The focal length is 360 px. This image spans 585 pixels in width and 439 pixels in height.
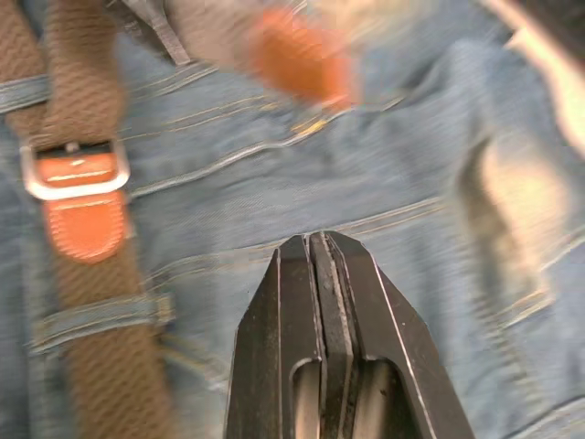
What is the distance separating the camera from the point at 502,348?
0.22m

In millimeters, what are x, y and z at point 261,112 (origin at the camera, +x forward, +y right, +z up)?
(243, -20, 70)

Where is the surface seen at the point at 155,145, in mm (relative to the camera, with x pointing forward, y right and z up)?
(208, -78, 41)

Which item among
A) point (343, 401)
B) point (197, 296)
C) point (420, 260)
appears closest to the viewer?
point (343, 401)

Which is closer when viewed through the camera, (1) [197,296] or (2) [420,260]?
(1) [197,296]

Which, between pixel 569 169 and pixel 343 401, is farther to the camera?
pixel 569 169

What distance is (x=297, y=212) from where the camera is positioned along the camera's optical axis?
0.725ft

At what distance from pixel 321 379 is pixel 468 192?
0.25 meters

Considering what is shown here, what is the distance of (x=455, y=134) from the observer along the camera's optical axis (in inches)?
11.17

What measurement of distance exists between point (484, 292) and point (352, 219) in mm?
101

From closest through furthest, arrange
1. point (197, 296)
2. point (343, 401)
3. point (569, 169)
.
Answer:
point (343, 401)
point (197, 296)
point (569, 169)

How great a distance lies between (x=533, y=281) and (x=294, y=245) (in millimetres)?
239

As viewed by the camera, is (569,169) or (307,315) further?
(569,169)

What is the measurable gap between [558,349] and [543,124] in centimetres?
20.5

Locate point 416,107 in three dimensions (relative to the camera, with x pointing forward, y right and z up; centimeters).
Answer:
(28.0, 9.8, 8.5)

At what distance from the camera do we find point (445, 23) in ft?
1.17

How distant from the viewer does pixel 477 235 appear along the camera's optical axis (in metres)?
0.25

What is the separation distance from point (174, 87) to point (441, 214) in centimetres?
19.8

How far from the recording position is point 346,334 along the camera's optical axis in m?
0.06

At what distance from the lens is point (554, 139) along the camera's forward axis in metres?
0.33

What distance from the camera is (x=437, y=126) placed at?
0.28m

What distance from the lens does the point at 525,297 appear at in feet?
0.79

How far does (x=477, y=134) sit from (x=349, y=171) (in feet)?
0.42
